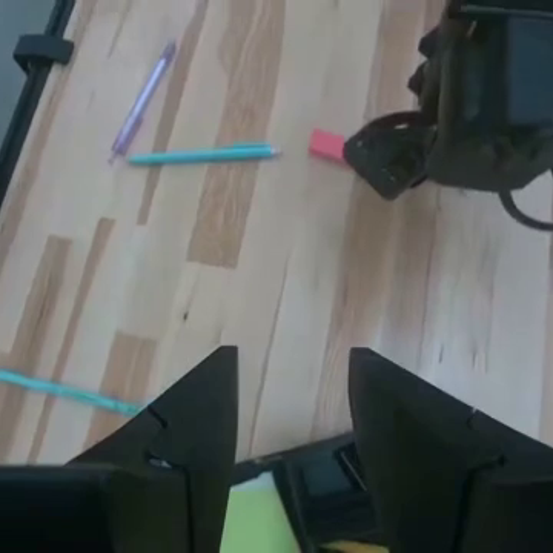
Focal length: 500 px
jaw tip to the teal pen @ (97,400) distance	13.5 in
